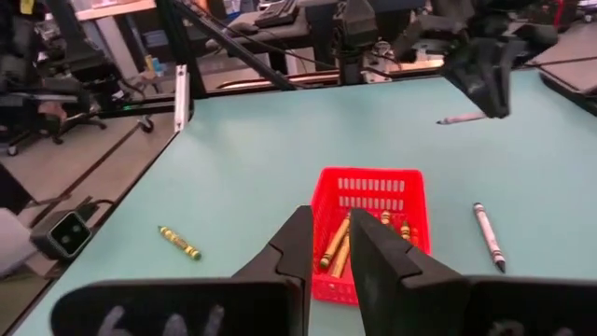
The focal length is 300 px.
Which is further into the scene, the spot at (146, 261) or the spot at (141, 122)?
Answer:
the spot at (141, 122)
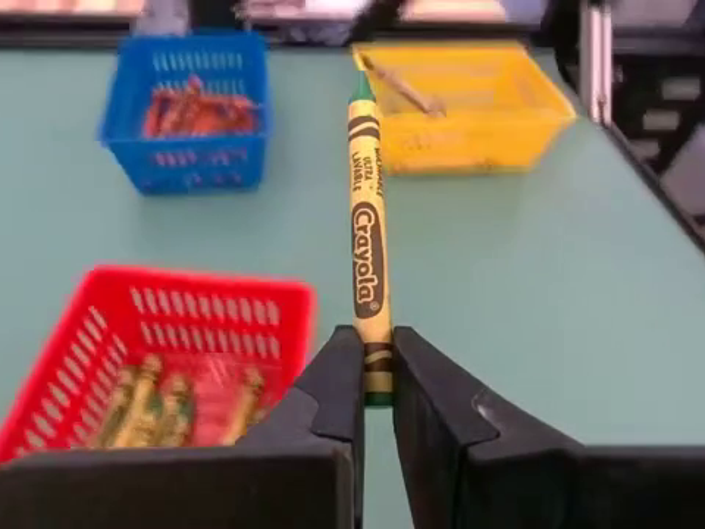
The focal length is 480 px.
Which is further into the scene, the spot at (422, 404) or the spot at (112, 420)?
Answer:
the spot at (112, 420)
